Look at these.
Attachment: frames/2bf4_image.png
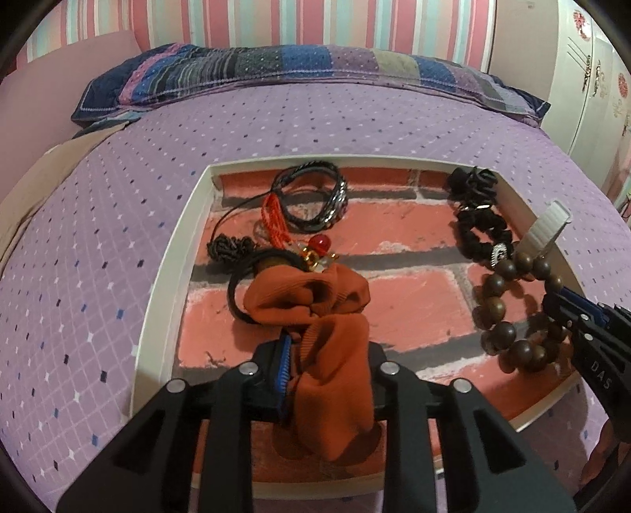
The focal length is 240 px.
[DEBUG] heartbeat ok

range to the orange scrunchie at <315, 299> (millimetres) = 104
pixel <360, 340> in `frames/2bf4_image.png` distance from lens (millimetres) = 85
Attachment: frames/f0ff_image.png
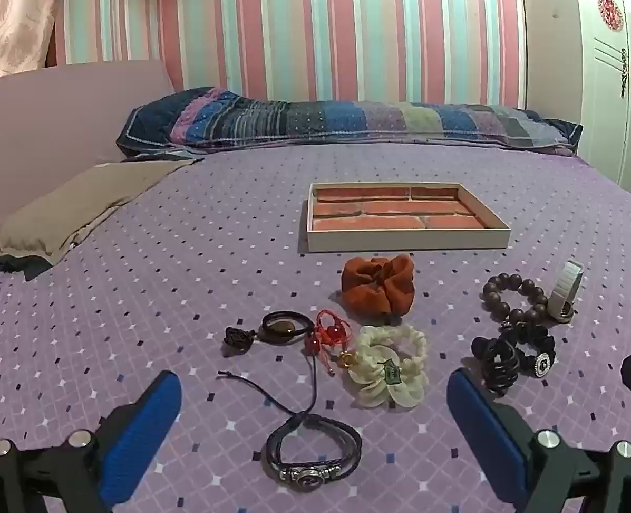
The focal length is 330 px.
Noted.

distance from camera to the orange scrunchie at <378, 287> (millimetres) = 347
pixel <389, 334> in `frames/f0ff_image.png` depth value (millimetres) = 296
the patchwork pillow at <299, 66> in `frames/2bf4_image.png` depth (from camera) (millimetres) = 615
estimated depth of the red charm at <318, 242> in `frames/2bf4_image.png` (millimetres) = 170
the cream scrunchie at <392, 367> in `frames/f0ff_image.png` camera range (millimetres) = 264
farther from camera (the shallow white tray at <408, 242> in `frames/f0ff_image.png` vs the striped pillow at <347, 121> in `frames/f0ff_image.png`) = striped pillow
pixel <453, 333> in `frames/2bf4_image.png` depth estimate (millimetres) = 136
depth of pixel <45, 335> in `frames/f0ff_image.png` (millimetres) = 315
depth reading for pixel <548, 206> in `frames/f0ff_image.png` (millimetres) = 645
